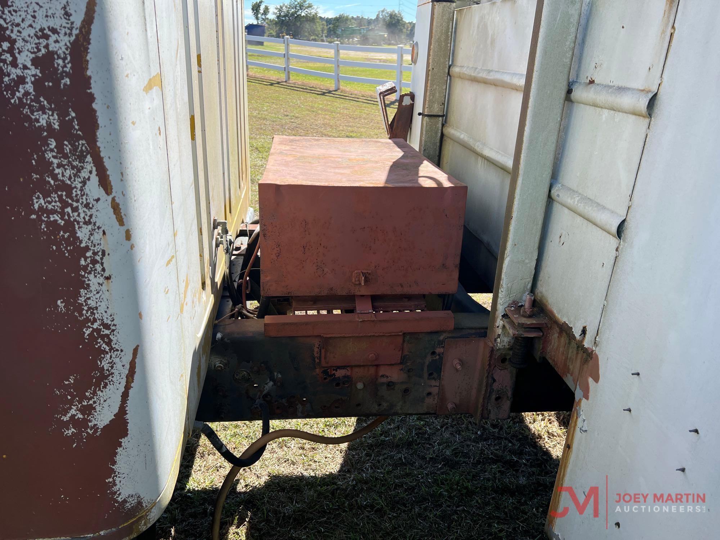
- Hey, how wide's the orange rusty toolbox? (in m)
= 0.53
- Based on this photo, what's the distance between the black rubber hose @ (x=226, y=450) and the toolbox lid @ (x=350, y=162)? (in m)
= 0.89
